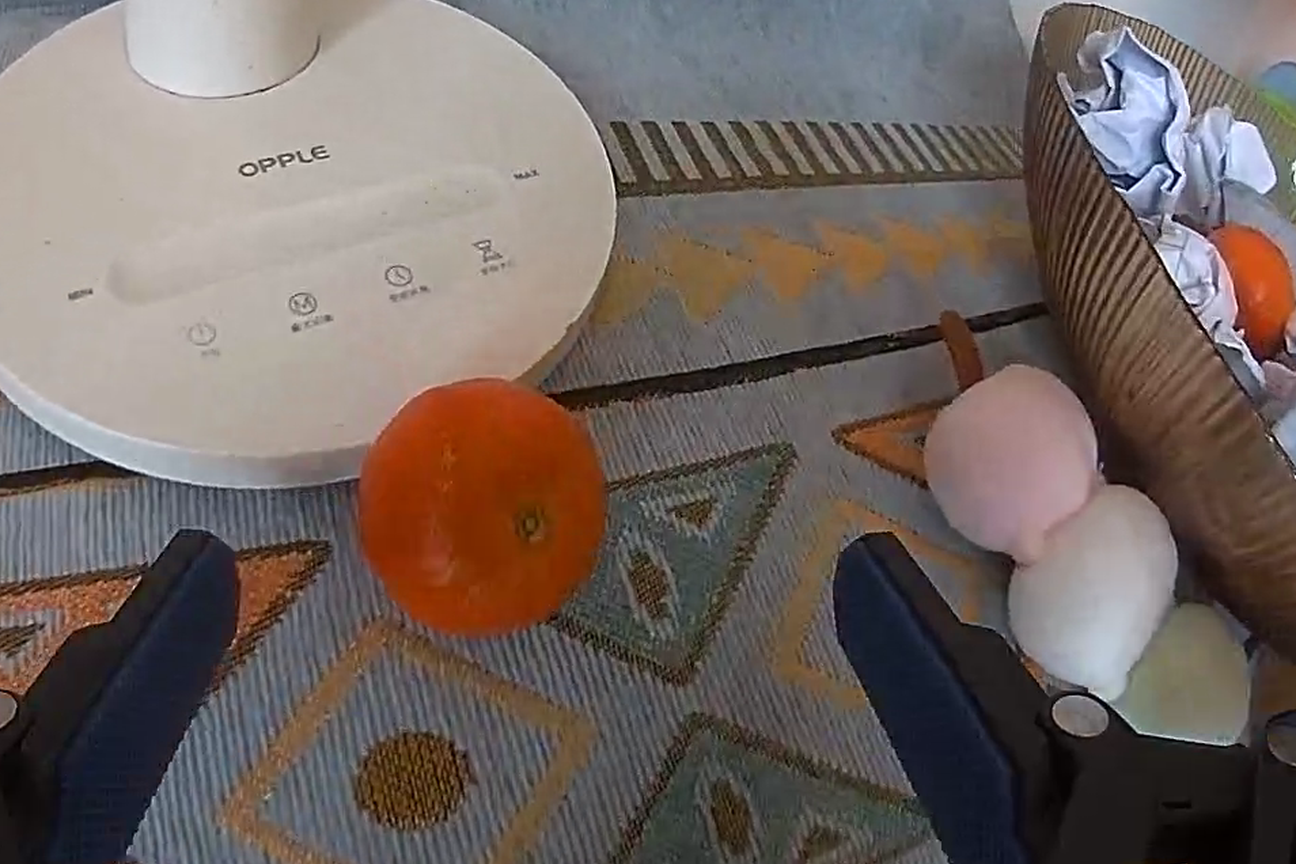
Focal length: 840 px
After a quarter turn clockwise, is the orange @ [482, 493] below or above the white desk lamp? Below
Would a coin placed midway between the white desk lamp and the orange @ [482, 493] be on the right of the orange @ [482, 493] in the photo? No
